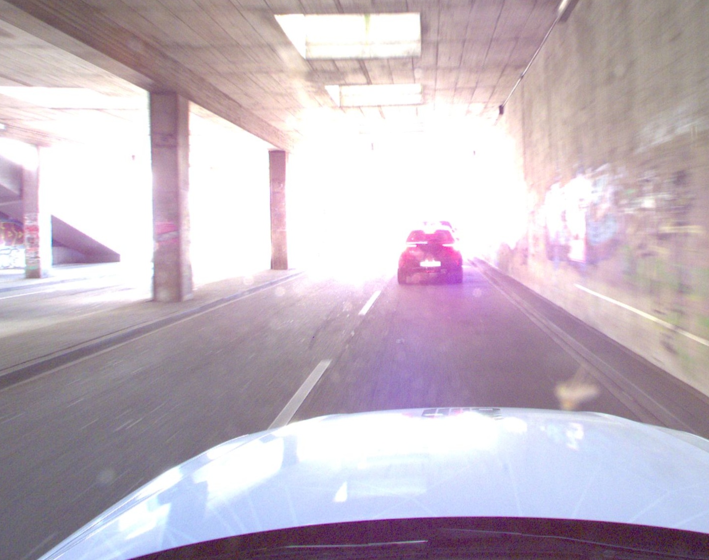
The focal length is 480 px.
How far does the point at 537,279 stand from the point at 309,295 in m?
5.11

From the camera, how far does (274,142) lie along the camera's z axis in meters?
15.7

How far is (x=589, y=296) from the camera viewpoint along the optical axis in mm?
6299

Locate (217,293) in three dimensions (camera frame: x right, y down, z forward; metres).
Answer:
(-2.82, 0.24, 11.50)

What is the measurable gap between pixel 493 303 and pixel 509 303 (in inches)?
15.2

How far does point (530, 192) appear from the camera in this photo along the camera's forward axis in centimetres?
994

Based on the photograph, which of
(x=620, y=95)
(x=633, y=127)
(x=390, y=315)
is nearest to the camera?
(x=633, y=127)

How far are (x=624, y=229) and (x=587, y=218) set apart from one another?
1.25m

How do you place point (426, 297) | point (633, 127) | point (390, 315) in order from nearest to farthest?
point (633, 127), point (390, 315), point (426, 297)

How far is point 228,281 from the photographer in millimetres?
13991

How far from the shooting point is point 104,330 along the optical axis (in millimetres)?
7802

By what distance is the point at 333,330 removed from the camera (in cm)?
743

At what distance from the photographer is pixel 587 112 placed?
593cm

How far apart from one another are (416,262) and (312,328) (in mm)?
5436

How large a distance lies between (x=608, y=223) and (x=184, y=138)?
8.38 m

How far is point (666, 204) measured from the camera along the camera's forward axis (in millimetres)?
4005

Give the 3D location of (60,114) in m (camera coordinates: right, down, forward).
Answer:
(-7.95, -4.68, 15.06)

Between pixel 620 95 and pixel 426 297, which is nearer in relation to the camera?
pixel 620 95

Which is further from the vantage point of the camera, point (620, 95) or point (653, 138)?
point (620, 95)

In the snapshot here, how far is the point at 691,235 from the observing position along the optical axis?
3.60 metres

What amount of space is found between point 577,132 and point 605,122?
1.13 metres

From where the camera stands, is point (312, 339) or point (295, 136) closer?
point (312, 339)

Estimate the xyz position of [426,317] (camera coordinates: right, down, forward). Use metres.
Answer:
(1.28, 0.62, 8.09)
